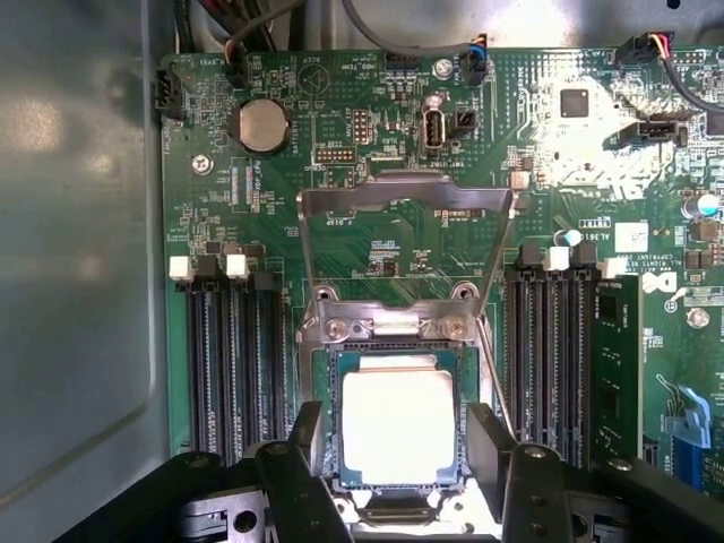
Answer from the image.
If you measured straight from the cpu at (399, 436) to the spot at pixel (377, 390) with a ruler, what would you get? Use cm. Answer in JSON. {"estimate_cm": 2.0}
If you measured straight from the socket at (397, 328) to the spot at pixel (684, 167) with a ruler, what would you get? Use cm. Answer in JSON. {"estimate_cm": 13.1}
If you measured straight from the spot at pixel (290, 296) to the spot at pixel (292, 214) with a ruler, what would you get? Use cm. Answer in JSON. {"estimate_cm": 3.3}
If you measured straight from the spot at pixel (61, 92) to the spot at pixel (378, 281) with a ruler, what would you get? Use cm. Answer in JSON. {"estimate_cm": 11.7}
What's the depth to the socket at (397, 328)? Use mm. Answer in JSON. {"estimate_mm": 170}
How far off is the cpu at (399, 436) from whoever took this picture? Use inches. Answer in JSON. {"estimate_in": 6.7}
